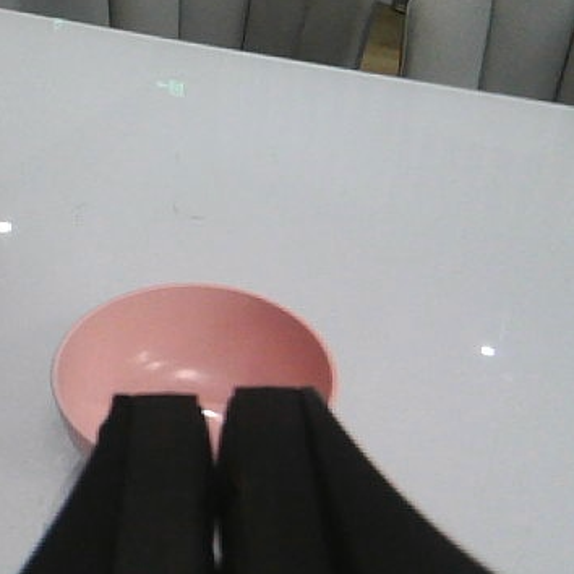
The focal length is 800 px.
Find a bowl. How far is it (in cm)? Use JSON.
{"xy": [203, 341], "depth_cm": 44.0}
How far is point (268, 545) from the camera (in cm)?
8.0
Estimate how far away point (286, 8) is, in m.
1.369
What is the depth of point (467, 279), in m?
0.556
